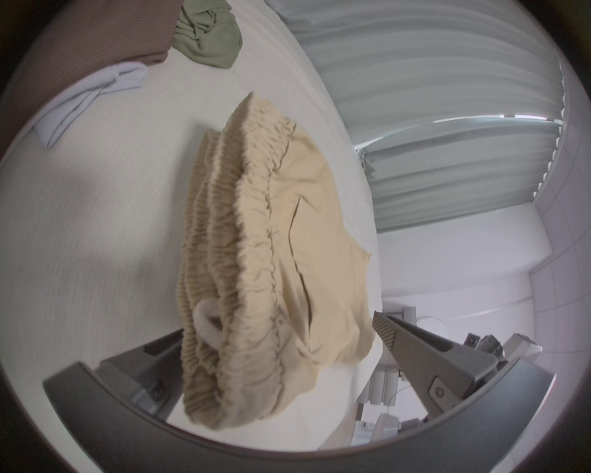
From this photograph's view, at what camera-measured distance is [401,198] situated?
1504mm

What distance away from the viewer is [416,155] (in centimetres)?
103.2

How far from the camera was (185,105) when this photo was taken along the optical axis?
0.282 feet

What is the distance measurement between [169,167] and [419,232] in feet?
7.784

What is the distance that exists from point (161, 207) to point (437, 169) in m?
1.807

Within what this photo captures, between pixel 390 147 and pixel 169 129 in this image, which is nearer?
pixel 169 129

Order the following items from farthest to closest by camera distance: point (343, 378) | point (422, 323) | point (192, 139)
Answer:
point (422, 323), point (343, 378), point (192, 139)

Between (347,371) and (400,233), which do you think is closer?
(347,371)

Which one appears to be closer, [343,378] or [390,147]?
[343,378]

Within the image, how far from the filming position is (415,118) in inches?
31.29

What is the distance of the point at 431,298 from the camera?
1.773 metres

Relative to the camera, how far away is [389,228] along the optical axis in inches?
77.54

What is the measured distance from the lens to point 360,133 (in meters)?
1.033

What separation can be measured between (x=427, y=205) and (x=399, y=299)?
4.526 ft

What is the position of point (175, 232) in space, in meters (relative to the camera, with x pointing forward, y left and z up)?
(0.081, 0.071, 0.003)

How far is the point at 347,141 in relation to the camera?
32.16 inches

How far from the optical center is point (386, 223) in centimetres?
189.0

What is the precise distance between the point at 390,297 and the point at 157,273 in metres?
2.642

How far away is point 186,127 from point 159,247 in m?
0.088

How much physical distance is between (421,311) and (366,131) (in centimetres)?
239.7

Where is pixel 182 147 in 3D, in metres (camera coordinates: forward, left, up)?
(0.087, 0.077, 0.062)

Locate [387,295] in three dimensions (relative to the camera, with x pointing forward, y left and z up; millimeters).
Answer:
(2044, -1334, -856)

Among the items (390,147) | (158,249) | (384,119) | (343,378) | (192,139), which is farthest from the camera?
(390,147)
